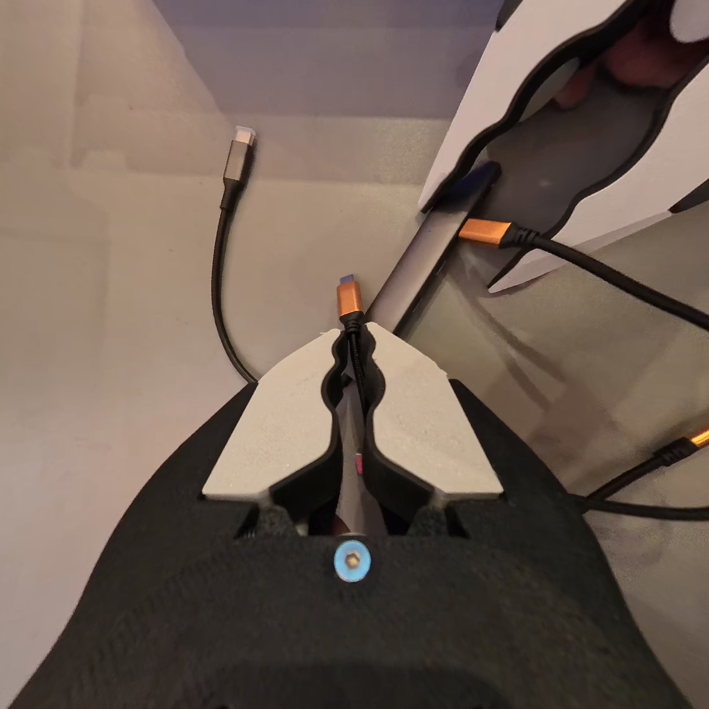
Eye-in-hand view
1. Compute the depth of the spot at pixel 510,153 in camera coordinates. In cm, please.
approximately 15.3 cm
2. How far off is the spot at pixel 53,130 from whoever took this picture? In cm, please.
approximately 17.4 cm
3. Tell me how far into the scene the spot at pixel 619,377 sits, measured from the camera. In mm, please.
approximately 146 mm
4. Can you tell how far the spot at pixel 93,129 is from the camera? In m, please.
approximately 0.172 m
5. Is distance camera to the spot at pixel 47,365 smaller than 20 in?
yep
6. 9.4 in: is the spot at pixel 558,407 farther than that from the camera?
nope
